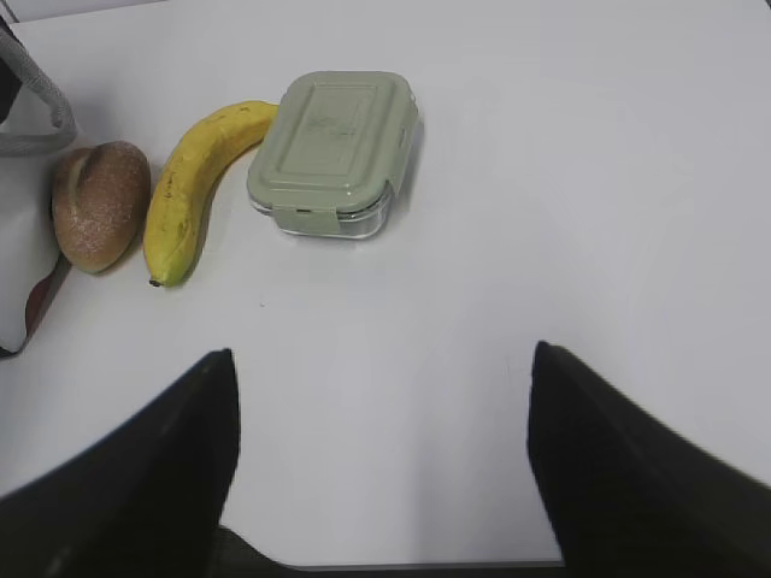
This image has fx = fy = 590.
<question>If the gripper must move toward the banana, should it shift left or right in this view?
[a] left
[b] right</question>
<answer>a</answer>
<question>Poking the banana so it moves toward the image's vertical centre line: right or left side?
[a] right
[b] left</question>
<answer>b</answer>
